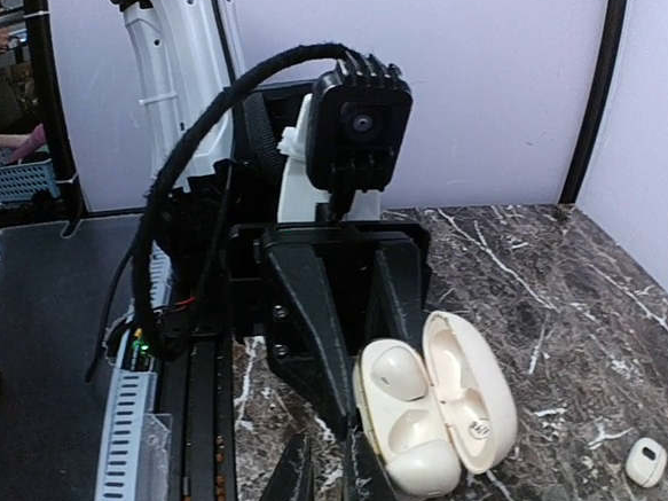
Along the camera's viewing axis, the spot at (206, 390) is 359 mm out.
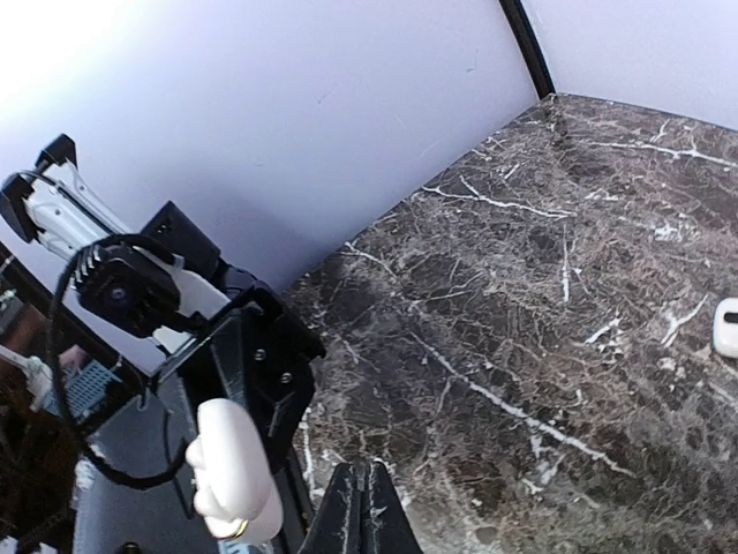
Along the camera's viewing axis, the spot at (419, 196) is 641 mm out.
